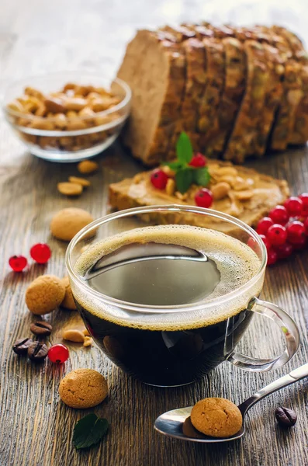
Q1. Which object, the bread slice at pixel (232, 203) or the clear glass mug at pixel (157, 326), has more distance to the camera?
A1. bread slice

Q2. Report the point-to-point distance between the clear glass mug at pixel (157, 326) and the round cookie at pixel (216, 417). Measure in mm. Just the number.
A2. 50

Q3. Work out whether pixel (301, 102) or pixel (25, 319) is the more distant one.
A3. pixel (301, 102)

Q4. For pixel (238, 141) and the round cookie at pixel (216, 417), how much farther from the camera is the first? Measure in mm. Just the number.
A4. 282

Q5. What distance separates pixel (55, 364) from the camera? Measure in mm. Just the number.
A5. 469

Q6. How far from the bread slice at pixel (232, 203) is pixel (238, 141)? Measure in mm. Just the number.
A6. 111

